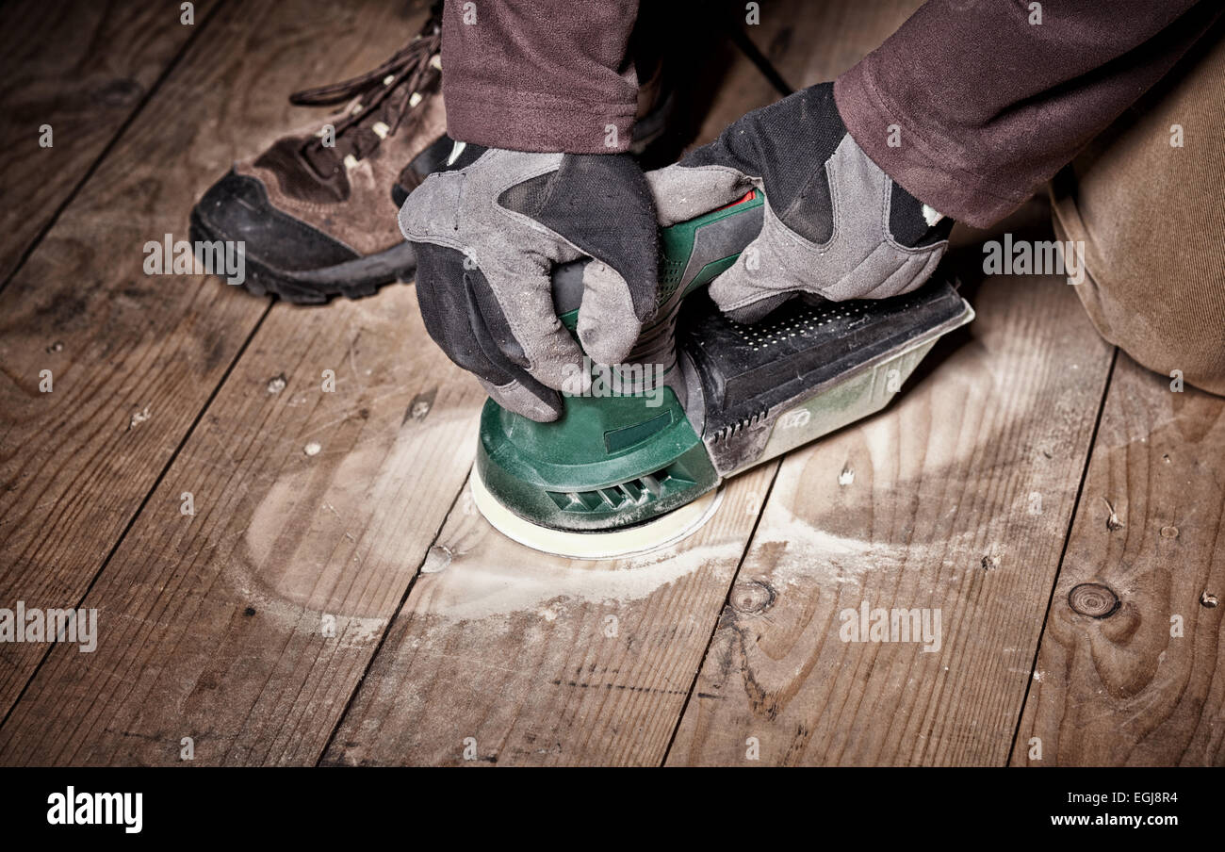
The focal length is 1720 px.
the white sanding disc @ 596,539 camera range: 945 mm
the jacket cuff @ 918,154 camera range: 859 mm
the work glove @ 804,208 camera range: 874 mm
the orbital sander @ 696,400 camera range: 929 mm
